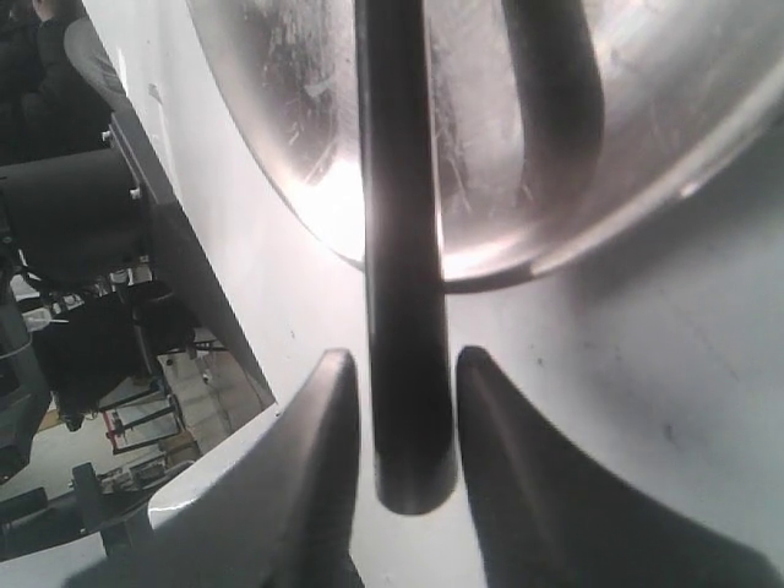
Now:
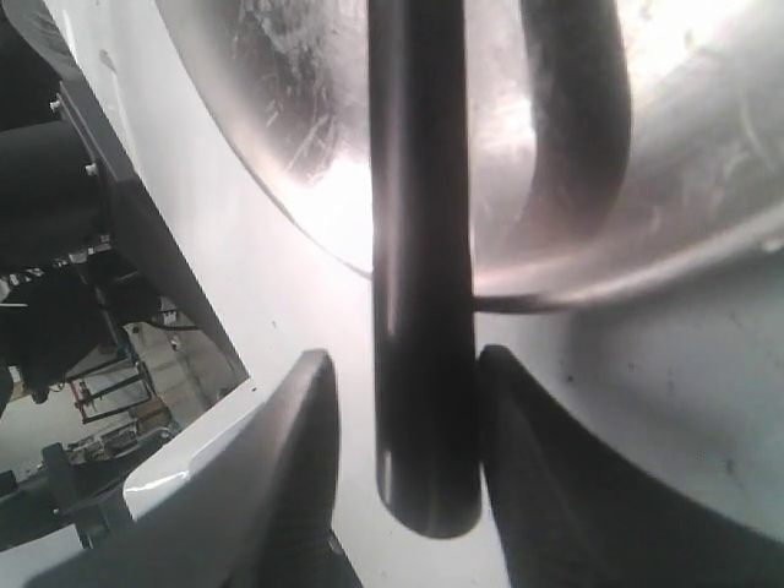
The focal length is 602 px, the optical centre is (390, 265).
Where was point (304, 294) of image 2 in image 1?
[320, 303]
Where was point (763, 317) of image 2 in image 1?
[684, 290]
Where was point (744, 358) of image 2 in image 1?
[671, 328]
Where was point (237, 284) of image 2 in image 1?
[261, 299]
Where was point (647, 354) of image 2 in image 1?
[599, 333]
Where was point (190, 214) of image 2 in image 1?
[222, 235]
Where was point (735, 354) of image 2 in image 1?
[665, 325]
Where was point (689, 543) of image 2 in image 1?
on the gripper
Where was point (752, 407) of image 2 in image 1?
[681, 372]
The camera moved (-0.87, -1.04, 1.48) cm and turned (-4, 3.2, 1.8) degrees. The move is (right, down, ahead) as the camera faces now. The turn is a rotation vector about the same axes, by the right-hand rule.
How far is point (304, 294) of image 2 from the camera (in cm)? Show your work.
Same point in image 1: (320, 303)
Lens distortion: small
Corrected for the turn = (320, 303) rotated by (4, -3.2, -1.8) degrees = (286, 264)
Disparity in y = 264 - 294 = -30 px
Pixels from centre = 264 - 265 = -1 px
Depth = (focal length * move down - pixels from centre * move ahead) / disparity = (602 * (-1.04) - (-1) * 1.48) / (-30) = (-626.08 - (-1.48)) / (-30) = -624.6 / (-30) = 20.8 cm
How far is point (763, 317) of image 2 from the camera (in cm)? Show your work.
Same point in image 1: (684, 290)
Lens distortion: small
Corrected for the turn = (684, 290) rotated by (4, -3.2, -1.8) degrees = (643, 239)
Disparity in x = 643 - 763 = -120 px
Pixels from centre = 643 - 390 = 253 px
Depth = (focal length * move right - pixels from centre * move ahead) / disparity = (602 * (-0.87) - 253 * 1.48) / (-120) = (-523.74 - 374.44) / (-120) = -898.18 / (-120) = 7.5 cm
